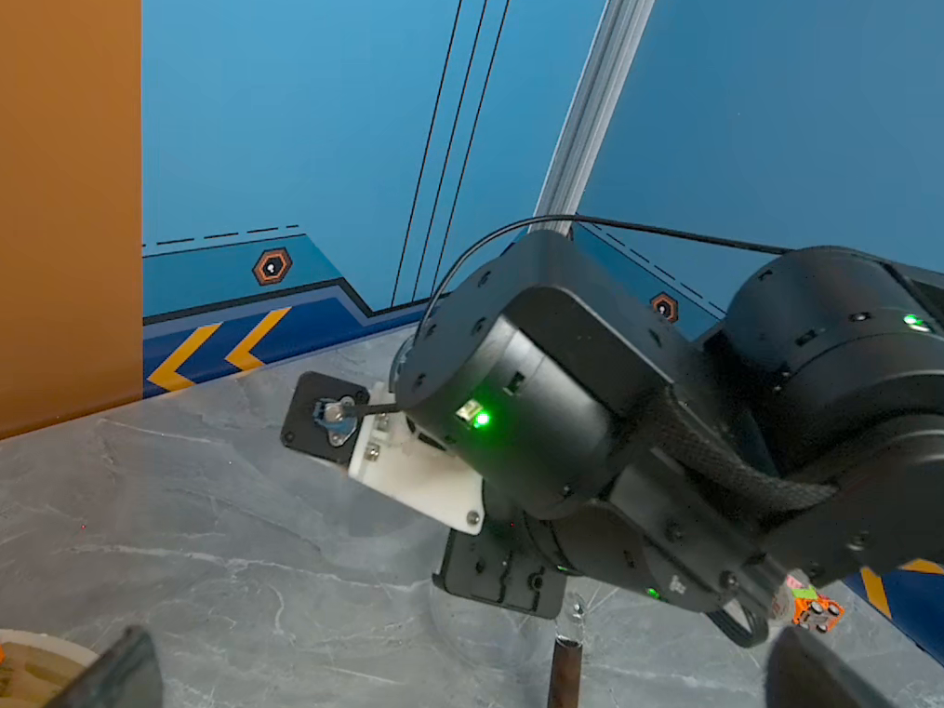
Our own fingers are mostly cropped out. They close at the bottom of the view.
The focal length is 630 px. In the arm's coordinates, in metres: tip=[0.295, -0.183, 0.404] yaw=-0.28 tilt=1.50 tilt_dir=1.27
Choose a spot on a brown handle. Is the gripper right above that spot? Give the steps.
Brown handle: at (566, 654)
Going straight down, the gripper lands: below the image
Offset right in the image ≈ 0.164 m
Offset up in the image ≈ 0.212 m
Image right, in the arm's axes = (cos(yaw), sin(yaw)) = (cos(-0.28), sin(-0.28)) = (0.961, -0.276)
Image up, in the arm's axes = (-sin(yaw), cos(yaw)) = (0.276, 0.961)
Move = offset right × image right + offset up × image up = 0.164 × (0.961, -0.276) + 0.212 × (0.276, 0.961) = (0.216, 0.158) m
Target = tip + move = (0.295, -0.183) + (0.216, 0.158) = (0.511, -0.025) m
Length of the move = √(0.216² + 0.158²) = 0.268 m
Lined up (within 0.02 m)? 0.268 ≥ 0.02, so no
